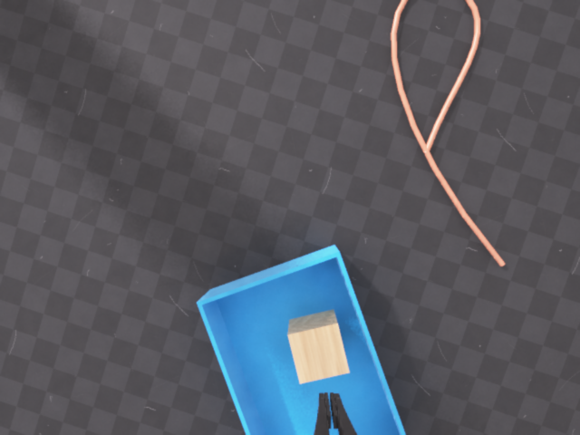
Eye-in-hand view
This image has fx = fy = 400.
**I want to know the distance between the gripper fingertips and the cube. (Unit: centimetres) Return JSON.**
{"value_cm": 6.1}

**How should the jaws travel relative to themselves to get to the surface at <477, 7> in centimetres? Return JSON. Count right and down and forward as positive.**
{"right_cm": 8.9, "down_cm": -18.4, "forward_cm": 8.2}

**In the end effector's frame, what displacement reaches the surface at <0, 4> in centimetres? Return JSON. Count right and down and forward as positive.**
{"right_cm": -18.8, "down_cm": -19.2, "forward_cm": 8.5}

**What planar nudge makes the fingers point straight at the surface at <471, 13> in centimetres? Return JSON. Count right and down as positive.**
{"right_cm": 8.7, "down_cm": -18.3}

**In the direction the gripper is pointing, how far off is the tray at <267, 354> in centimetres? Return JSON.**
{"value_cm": 8.8}

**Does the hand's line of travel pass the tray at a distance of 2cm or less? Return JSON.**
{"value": false}

